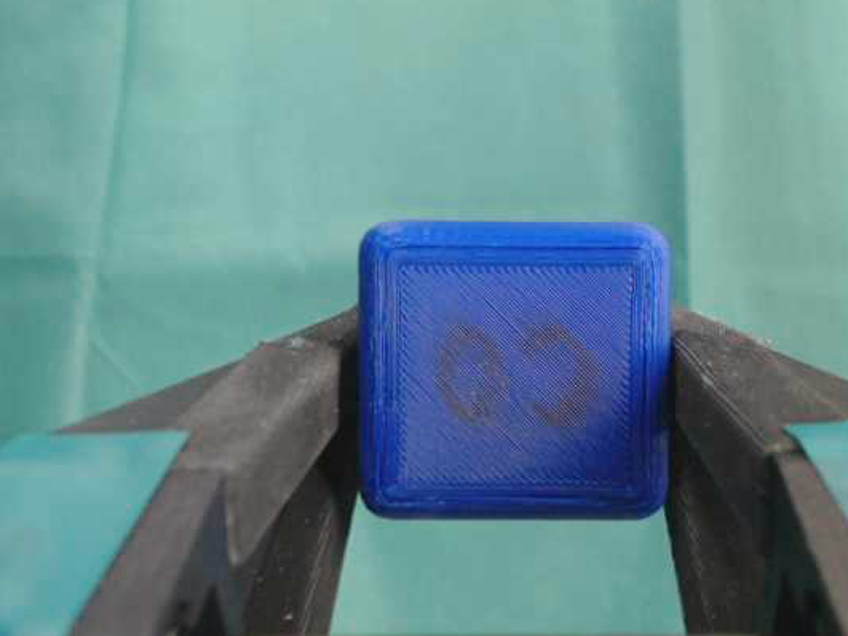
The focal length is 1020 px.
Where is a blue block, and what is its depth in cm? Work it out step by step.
Location: (515, 339)
Edge pixels: (361, 369), (666, 369)
Apparent size = 666 − 361 = 305 px
Physical size ≈ 4.2 cm
Distance from the camera = focal length × physical size ÷ apparent size = 1020 × 4.2 ÷ 305 = 14.0 cm
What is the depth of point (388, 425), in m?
0.138
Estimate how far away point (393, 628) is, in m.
0.383
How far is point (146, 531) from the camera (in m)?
0.089
